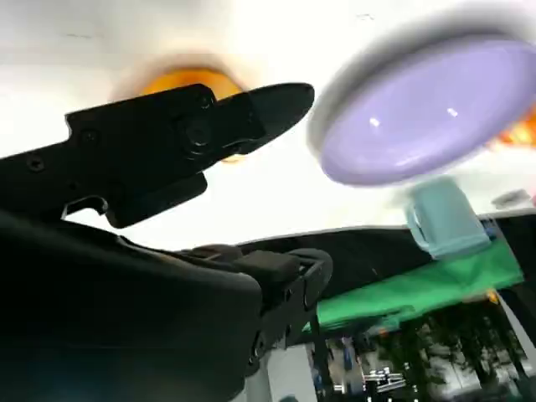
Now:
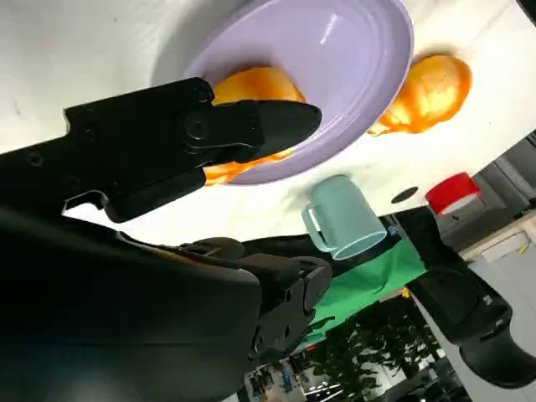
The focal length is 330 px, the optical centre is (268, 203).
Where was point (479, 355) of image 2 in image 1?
out of view
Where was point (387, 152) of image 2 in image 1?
[498, 161]
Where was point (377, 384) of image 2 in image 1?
[445, 381]
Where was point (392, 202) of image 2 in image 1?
[492, 203]
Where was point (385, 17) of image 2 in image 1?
[523, 58]
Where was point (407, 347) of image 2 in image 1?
[485, 350]
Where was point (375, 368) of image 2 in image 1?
[445, 365]
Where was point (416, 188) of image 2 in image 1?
[521, 191]
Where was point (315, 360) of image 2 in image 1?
[380, 346]
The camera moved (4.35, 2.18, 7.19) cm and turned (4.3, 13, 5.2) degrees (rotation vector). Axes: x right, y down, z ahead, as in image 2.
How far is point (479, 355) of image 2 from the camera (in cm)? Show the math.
Same point in image 1: out of view, so can't triangulate
Depth by eye ≈ 113.7 cm
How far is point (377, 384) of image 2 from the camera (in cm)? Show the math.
Same point in image 1: (445, 381)
Lens distortion: small
Corrected for the turn = (445, 381) rotated by (-4.3, -13, -5.2) degrees = (378, 383)
Parallax in x = 378 − 377 = 1 px, too small to triangulate
Depth by eye ≈ 401.9 cm
